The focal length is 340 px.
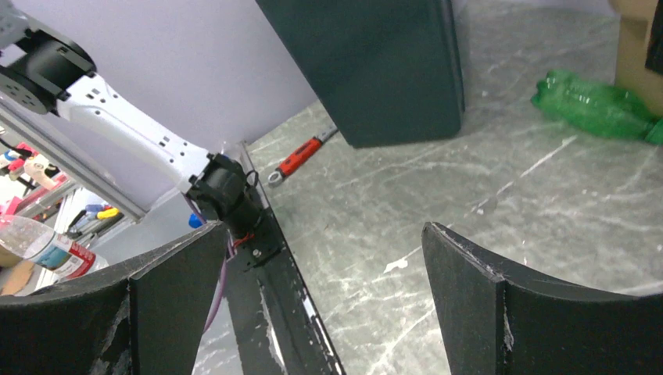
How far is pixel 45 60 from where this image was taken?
419mm

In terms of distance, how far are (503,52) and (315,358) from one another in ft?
2.092

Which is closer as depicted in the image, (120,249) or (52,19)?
(52,19)

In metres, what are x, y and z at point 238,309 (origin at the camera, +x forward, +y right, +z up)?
(0.502, -0.147, -0.184)

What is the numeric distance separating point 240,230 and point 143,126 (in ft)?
0.727

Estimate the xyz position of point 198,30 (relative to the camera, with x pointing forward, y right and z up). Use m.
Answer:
(0.678, -0.279, 0.314)

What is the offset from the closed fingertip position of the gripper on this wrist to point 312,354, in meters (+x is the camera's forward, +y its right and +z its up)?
(0.267, -0.025, -0.189)

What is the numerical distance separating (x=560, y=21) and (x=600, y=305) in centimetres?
79.4

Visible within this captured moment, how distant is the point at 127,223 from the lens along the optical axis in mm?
810

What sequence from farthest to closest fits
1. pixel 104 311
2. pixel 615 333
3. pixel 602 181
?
pixel 602 181 → pixel 104 311 → pixel 615 333

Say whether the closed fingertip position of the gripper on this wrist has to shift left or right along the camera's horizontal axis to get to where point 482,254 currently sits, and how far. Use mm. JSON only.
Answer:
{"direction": "right", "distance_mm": 49}

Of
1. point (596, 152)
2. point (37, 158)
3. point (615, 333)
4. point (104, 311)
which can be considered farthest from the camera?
point (37, 158)

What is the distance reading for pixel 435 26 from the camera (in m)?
0.419

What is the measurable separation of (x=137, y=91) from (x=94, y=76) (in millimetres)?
256

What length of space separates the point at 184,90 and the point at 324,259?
19.48 inches

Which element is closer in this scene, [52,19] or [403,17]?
[403,17]

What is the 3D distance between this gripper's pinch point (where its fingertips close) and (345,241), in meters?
0.369

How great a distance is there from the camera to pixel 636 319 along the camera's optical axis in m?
0.045

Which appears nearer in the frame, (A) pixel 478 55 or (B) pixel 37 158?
(A) pixel 478 55

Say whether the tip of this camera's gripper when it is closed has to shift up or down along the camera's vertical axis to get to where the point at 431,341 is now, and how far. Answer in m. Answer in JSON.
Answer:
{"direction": "down", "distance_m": 0.152}

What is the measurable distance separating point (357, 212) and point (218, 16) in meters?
0.490

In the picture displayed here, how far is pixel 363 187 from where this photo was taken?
22.58 inches

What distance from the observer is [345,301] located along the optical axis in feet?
1.462

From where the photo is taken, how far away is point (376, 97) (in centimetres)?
53.0

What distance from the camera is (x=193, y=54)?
27.41 inches

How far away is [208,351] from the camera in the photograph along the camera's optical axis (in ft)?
1.572

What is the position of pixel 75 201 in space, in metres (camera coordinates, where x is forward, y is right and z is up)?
(1.031, -0.806, -0.047)
